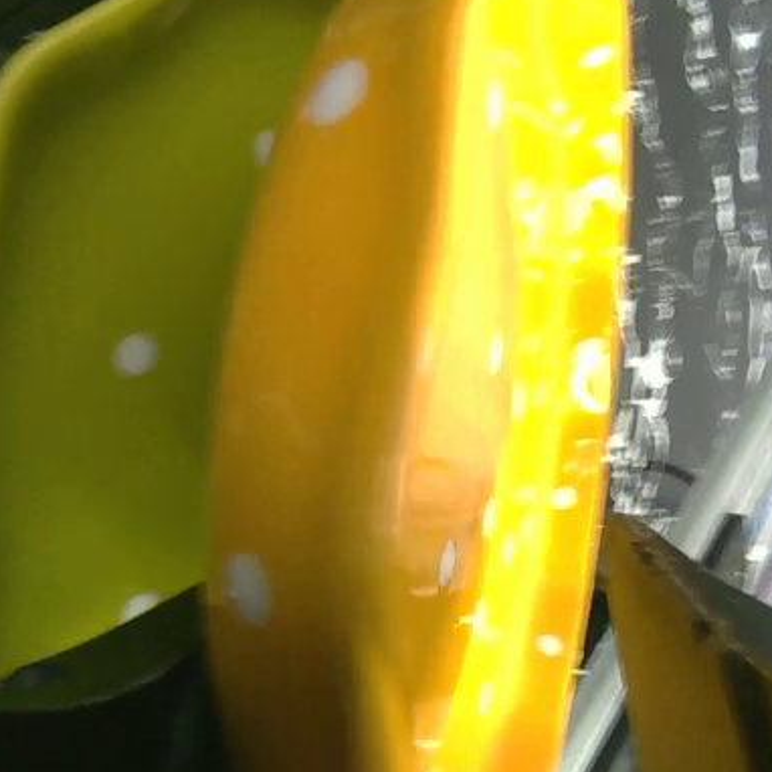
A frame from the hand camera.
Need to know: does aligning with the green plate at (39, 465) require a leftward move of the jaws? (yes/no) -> yes
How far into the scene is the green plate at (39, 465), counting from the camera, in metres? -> approximately 0.128 meters
